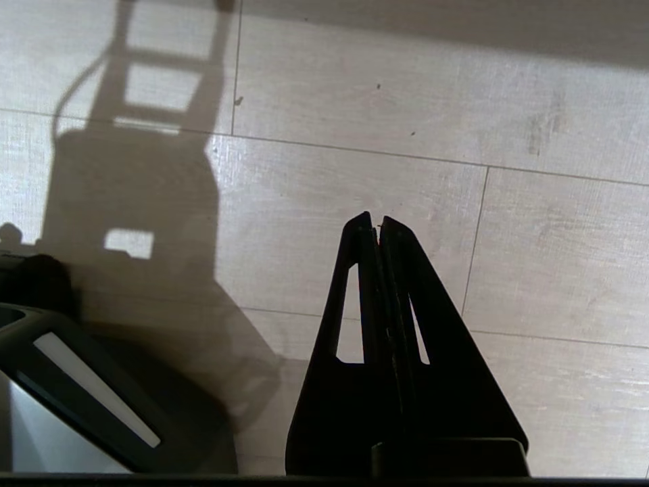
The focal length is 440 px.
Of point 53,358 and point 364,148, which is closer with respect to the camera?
point 53,358

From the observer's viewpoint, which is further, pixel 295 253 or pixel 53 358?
pixel 295 253

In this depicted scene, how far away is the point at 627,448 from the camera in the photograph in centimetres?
54.5

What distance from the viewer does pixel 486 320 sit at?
20.20 inches

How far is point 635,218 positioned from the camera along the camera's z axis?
0.485 meters

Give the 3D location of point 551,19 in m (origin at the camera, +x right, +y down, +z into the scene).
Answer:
(0.238, -0.236, 0.446)

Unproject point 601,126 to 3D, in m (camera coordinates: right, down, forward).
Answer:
(0.306, -0.129, 0.466)

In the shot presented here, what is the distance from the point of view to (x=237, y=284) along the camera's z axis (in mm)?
512

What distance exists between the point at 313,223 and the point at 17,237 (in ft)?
1.106

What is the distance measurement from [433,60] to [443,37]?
2.5 centimetres

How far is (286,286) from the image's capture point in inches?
20.14

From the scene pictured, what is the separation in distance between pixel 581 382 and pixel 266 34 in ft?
1.801

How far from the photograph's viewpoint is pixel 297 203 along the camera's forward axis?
493 millimetres

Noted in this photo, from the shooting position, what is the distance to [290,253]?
0.504 metres

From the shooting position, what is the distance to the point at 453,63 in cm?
45.8

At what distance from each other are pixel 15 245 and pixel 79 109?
0.175 meters

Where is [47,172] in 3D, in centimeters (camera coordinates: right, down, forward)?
(-30.6, -7.8, 49.3)

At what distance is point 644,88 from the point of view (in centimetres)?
45.7

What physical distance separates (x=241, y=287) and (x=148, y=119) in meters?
0.210

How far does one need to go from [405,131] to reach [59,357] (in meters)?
0.377
